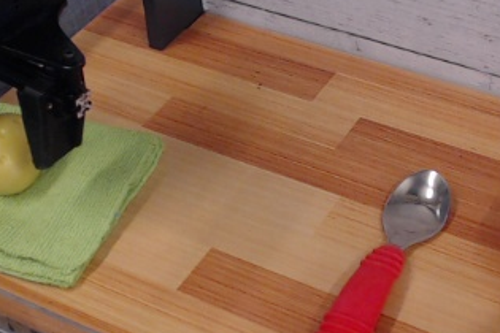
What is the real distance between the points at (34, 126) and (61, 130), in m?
0.021
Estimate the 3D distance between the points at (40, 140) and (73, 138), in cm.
2.7
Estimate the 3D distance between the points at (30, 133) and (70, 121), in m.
0.023
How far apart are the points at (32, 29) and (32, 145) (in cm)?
5.3
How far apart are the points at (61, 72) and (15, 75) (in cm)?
2.7
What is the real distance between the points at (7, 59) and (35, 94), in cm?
3.4
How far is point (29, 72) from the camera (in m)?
0.433
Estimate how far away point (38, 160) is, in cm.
45.1
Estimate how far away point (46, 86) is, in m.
0.420
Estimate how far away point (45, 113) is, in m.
0.424
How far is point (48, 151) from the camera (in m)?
0.443
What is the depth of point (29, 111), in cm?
42.8
